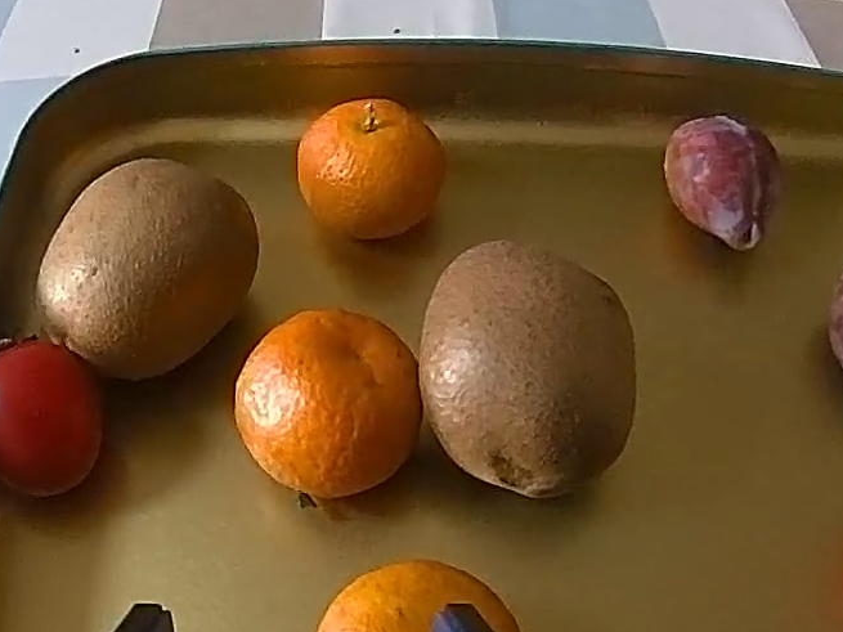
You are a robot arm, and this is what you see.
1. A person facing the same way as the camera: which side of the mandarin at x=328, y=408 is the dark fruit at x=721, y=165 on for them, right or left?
right
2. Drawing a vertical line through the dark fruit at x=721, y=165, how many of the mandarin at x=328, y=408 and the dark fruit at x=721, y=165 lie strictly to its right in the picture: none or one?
none
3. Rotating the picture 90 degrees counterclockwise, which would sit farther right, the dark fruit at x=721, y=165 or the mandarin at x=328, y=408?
the mandarin
